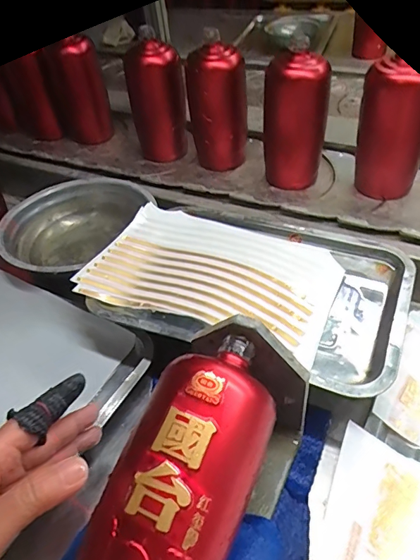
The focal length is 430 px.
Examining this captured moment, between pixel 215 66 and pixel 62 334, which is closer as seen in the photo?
pixel 62 334

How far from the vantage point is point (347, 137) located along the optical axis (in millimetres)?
674

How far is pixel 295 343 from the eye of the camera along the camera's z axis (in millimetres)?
392

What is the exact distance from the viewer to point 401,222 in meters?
0.541

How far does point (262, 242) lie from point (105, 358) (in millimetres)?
212

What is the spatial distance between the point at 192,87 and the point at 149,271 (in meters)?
0.301

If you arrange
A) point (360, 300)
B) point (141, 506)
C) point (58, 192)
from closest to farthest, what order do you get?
point (141, 506), point (360, 300), point (58, 192)

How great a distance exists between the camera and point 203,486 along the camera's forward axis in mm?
239

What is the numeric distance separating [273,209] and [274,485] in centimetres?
34.6

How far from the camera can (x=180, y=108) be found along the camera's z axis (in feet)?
2.196

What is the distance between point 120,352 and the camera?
0.458 meters

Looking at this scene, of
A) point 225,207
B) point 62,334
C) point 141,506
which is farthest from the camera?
point 225,207

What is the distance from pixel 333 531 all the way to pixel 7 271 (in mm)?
492

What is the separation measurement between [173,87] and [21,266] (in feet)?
1.132

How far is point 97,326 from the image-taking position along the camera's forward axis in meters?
0.475

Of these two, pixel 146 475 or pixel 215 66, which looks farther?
pixel 215 66

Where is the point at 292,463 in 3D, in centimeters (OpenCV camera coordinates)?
(6.8, 15.1, 35.3)

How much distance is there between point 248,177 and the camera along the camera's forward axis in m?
0.654

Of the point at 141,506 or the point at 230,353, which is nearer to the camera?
the point at 141,506

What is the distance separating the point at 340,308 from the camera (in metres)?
0.419

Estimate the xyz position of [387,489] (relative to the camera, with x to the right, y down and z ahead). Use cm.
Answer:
(13.5, 15.9, 32.6)

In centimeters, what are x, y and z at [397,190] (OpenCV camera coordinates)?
(25.0, -12.0, 57.4)

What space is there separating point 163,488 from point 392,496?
0.192 m
